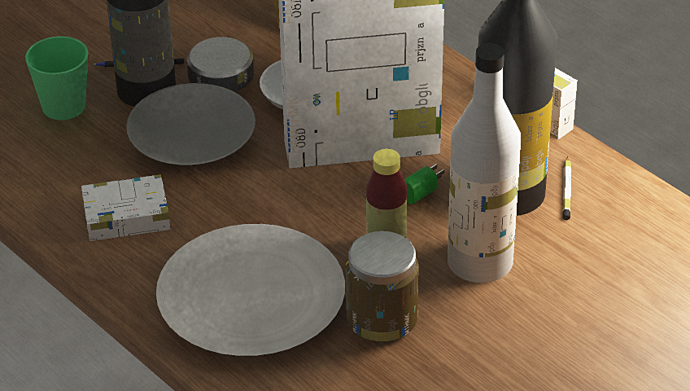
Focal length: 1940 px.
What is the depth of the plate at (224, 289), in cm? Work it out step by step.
Physical size ≈ 21.2 cm
Edges: (156, 289), (344, 289)
Apparent size = 344 - 156 = 188 px
Depth = focal length * physical size / apparent size = 1940 * 21.2 / 188 = 218.8 cm
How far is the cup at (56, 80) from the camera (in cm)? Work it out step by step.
Physical size ≈ 10.3 cm
Edges: (56, 37), (56, 119)
Apparent size = 119 - 37 = 82 px
Depth = focal length * physical size / apparent size = 1940 * 10.3 / 82 = 243.7 cm
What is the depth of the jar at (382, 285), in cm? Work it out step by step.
Physical size ≈ 12.0 cm
Edges: (382, 231), (382, 340)
Apparent size = 340 - 231 = 109 px
Depth = focal length * physical size / apparent size = 1940 * 12.0 / 109 = 213.6 cm
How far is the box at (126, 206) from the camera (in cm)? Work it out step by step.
Physical size ≈ 9.5 cm
Edges: (85, 213), (166, 201)
Apparent size = sqrt((166 - 85)^2 + (213 - 201)^2) = 82 px
Depth = focal length * physical size / apparent size = 1940 * 9.5 / 82 = 224.8 cm
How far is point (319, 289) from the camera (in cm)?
219.2
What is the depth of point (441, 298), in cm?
219.3
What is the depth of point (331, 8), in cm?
221.5
